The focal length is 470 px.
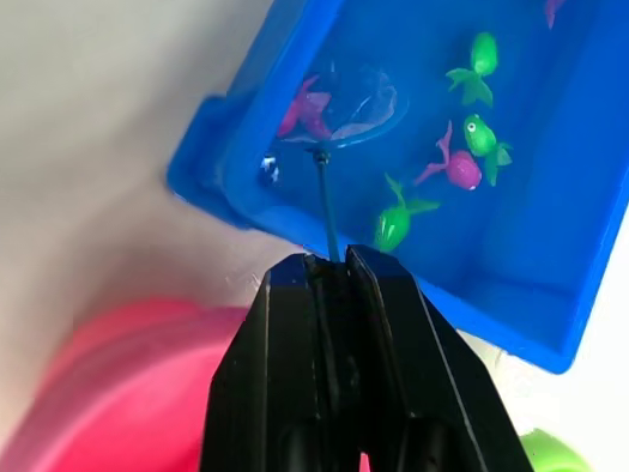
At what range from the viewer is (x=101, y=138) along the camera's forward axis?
17.7 cm

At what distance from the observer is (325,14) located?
14.4 cm

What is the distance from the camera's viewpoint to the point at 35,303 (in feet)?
0.561

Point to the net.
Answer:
(349,104)

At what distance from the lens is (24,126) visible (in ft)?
0.545

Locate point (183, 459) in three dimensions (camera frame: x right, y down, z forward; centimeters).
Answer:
(-5.6, 9.6, 20.1)

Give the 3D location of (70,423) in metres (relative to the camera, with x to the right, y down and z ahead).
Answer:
(-0.074, 0.057, 0.141)

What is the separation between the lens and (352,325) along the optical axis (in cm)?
7.2

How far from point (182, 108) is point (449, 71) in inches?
5.43

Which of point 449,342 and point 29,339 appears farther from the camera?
point 29,339

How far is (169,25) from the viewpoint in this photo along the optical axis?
0.606 ft

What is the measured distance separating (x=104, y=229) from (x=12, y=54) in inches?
2.81

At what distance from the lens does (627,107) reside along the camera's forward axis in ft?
0.765

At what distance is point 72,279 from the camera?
0.581ft

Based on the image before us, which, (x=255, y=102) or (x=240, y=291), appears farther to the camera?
(x=240, y=291)

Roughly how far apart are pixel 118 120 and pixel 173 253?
0.188ft

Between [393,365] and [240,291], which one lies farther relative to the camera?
[240,291]
